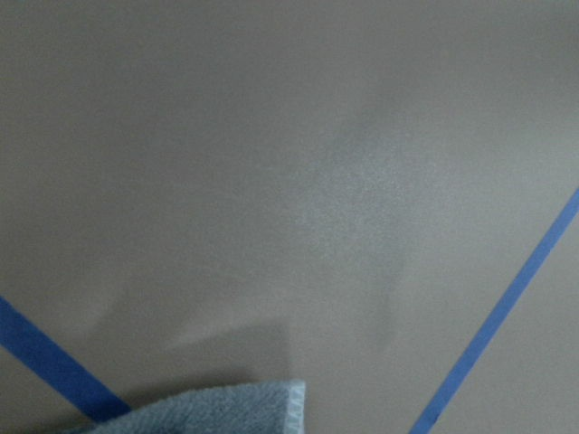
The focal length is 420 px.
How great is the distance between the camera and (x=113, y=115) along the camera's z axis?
143 mm

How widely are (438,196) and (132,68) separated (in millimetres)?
144

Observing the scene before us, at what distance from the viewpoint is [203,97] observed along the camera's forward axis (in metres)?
0.155

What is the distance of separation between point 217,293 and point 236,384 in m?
0.037

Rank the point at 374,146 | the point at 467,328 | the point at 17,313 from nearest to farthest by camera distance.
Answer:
1. the point at 17,313
2. the point at 374,146
3. the point at 467,328

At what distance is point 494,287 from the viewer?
0.715 ft

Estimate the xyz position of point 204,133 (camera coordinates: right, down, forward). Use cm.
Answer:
(-3.2, -3.2, 15.5)

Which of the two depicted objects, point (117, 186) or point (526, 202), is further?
point (526, 202)

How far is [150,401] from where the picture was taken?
5.87 inches

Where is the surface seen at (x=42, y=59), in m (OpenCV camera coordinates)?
(-0.079, -0.051, 0.134)

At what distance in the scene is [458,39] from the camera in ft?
0.673

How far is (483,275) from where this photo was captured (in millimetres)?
215

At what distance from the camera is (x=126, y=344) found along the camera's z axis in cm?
14.6

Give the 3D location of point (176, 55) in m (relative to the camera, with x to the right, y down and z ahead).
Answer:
(-0.041, -0.059, 0.151)

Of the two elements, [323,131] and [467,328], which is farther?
[467,328]

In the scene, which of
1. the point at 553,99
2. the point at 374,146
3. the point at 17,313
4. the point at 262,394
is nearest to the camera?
the point at 17,313

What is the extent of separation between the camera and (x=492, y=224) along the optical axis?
0.711 ft

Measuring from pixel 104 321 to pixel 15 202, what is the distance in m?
0.047

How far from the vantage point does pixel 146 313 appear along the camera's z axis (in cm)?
14.8

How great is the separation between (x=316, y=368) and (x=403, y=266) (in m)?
0.061

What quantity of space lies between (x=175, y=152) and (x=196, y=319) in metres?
0.062

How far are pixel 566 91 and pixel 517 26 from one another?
50mm

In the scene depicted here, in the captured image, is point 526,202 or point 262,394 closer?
point 262,394
